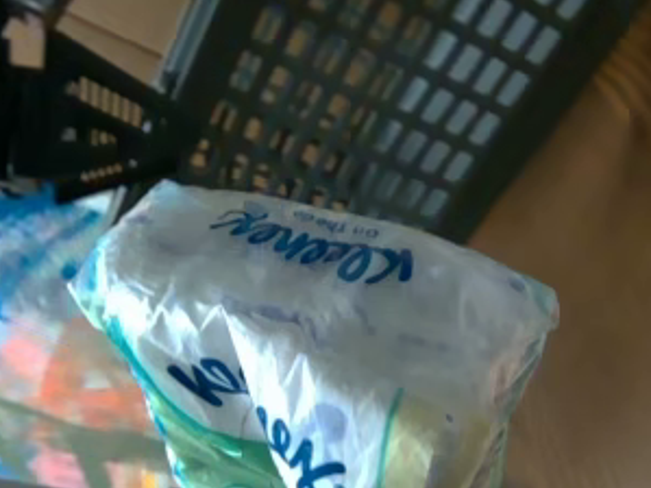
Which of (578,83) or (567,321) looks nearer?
(567,321)

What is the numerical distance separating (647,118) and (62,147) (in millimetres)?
355

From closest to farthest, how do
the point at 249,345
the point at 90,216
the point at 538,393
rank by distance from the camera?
the point at 249,345 < the point at 538,393 < the point at 90,216

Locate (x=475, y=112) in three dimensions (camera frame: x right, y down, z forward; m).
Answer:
(0.112, -0.098, 0.531)

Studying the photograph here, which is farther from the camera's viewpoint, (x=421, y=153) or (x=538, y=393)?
(x=421, y=153)

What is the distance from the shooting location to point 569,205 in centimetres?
49.6

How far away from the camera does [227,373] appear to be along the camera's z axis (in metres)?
0.089

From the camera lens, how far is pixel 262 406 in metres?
0.081

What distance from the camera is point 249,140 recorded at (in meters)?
0.515

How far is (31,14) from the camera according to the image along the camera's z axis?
364mm

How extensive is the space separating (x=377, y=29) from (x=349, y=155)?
0.313ft

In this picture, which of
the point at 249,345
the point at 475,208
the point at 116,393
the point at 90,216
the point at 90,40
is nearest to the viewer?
the point at 249,345

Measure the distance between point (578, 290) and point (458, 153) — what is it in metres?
0.151

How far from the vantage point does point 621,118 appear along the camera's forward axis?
48.0 centimetres

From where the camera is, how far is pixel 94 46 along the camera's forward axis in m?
0.853

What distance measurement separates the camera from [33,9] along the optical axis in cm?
36.1

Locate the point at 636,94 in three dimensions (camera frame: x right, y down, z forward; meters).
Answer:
(0.210, -0.100, 0.476)

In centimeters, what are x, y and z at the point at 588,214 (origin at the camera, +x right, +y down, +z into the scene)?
(17.9, -2.0, 47.5)

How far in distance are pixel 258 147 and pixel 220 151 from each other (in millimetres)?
27

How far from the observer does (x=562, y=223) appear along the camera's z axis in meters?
0.496

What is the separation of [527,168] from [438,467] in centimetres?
52.5

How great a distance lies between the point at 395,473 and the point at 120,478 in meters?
1.318

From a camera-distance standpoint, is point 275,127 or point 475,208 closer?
point 275,127
